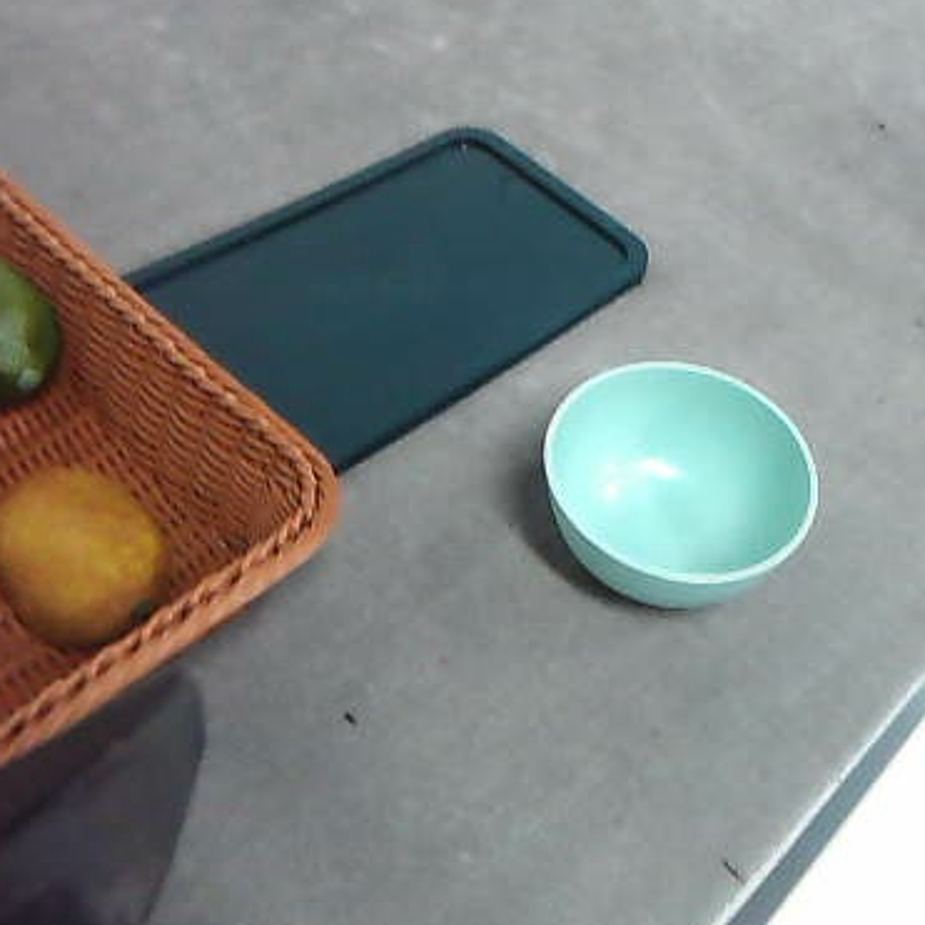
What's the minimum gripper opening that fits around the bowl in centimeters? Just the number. 11.6
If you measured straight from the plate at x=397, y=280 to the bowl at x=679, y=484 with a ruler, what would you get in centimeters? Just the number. 19.8
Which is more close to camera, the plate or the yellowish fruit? yellowish fruit
